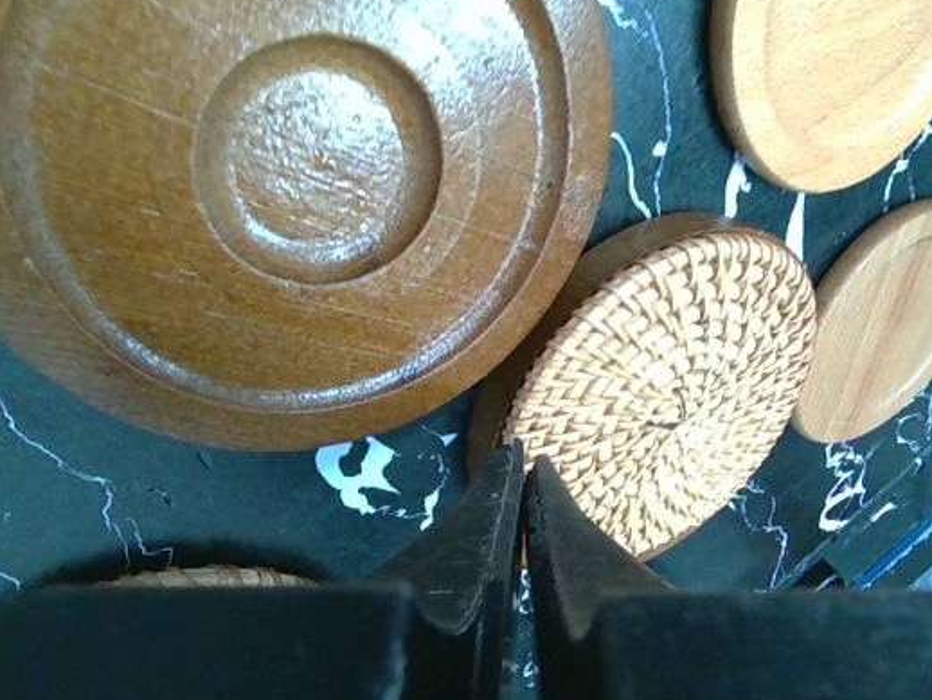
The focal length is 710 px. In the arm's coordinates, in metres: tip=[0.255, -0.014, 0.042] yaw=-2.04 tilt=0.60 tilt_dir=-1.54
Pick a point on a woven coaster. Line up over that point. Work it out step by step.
Woven coaster: pixel (659, 394)
Where the gripper would land: (481, 421)
Gap right in the image ≈ 0.041 m
Gap up in the image ≈ 0.001 m
Image right, in the arm's axes = (cos(yaw), sin(yaw)) = (cos(-2.04), sin(-2.04)) = (-0.452, -0.892)
Image up, in the arm's axes = (-sin(yaw), cos(yaw)) = (0.892, -0.452)
Move = gap right × image right + gap up × image up = 0.041 × (-0.452, -0.892) + 0.001 × (0.892, -0.452) = (-0.018, -0.037) m
New position = tip + move = (0.255, -0.014) + (-0.018, -0.037) = (0.237, -0.051) m
Length of the move = √((-0.018)² + (-0.037)²) = 0.041 m
Lined up before moving (within 0.02 m)? 0.041 ≥ 0.02, so no
